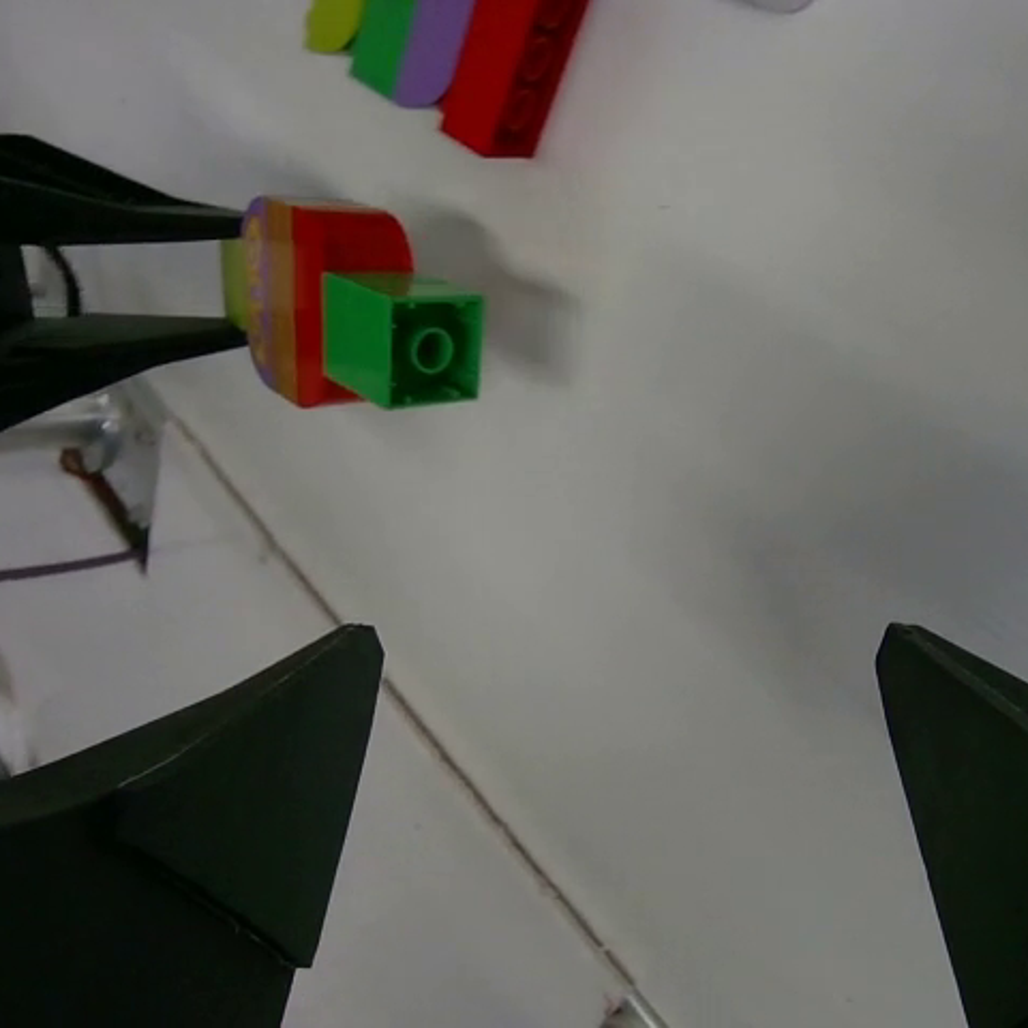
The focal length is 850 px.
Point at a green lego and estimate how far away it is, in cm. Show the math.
Location: (401, 333)
Endpoints: (324, 339), (481, 344)
Apparent size = √((481 − 324)² + (344 − 339)²) = 157 px
True size ≈ 4.7 cm
Distance = focal length × true size / apparent size = 850 × 4.7 / 157 = 25.4 cm
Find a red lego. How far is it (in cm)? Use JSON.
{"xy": [521, 41], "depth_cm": 24.7}
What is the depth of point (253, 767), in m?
0.101
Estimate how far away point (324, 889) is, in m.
0.124
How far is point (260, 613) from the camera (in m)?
0.468
